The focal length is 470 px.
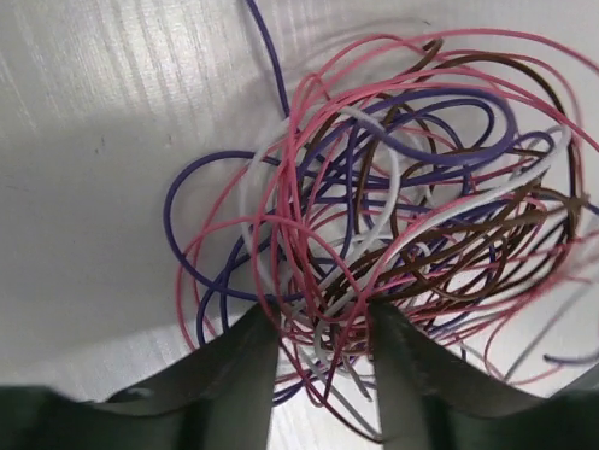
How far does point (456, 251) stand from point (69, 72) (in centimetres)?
11.0

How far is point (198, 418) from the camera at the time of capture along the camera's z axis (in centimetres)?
6.1

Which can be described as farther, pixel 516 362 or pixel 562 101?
pixel 516 362

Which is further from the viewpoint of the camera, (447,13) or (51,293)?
(447,13)

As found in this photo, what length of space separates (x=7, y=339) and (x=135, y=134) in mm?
59

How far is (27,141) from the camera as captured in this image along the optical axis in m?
0.107

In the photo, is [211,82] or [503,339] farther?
[503,339]

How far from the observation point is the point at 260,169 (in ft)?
0.443

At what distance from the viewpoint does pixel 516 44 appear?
0.166 meters

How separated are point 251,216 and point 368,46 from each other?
60mm

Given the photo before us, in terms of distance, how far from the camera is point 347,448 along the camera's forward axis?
196 mm

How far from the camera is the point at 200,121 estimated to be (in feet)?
0.405

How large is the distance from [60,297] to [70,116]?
4.5 centimetres

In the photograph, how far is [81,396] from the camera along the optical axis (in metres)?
0.132

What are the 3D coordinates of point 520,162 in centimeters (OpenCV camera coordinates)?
(8.2, -2.3, 17.2)

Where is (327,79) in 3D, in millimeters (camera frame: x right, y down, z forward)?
(8, -41, 136)

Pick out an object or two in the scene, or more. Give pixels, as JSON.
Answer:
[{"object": "cables", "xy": [410, 208]}]

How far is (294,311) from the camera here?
13.5cm
